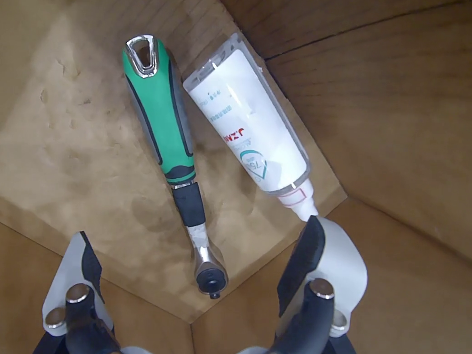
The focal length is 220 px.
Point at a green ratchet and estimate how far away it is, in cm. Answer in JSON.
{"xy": [161, 120], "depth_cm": 13.1}
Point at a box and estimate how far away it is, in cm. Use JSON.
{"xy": [397, 129], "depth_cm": 9.5}
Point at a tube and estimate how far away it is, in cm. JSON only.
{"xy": [247, 120], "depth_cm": 12.6}
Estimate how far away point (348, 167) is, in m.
0.166
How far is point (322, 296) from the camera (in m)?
0.071
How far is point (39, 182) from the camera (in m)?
0.159
